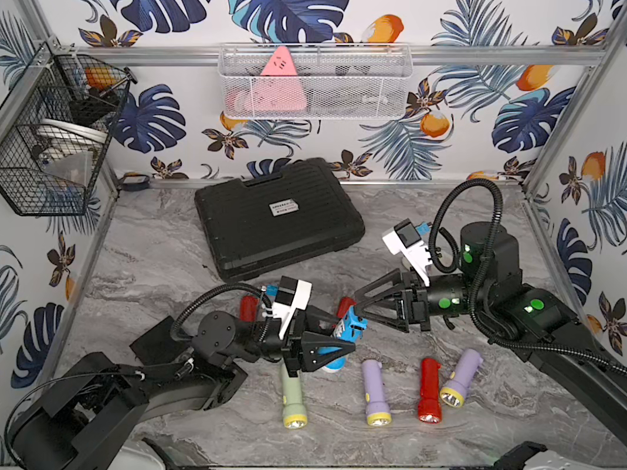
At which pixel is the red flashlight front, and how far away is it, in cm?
(430, 411), 82.9 cm
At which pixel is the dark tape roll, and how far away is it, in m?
(135, 181), 1.238 m
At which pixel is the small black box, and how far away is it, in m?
(148, 345), 0.913 m
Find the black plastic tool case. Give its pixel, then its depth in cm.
(256, 224), 106.8 cm
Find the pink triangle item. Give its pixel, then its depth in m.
(278, 89), 0.912 m
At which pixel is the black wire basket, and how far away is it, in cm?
(41, 155), 85.3 cm
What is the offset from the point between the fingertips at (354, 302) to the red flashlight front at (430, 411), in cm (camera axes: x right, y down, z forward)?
16.7, 23.4, 17.6
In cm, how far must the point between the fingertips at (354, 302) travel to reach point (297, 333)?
9.7
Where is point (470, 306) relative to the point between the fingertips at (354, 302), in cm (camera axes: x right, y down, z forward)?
14.1, -0.8, -8.2
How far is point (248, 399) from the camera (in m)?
0.870
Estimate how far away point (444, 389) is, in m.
0.846
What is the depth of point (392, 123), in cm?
113.1
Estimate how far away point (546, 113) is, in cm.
109.6
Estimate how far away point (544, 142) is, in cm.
115.8
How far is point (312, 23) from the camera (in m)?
0.919
